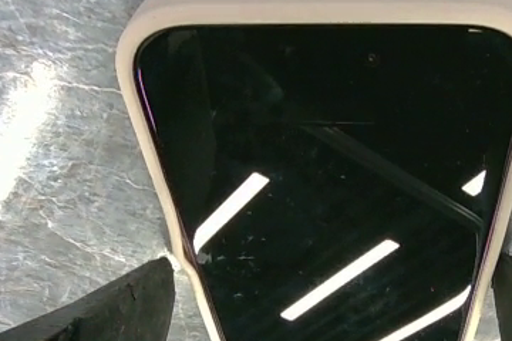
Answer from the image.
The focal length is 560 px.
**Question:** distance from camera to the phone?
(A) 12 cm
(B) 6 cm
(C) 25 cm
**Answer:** (A) 12 cm

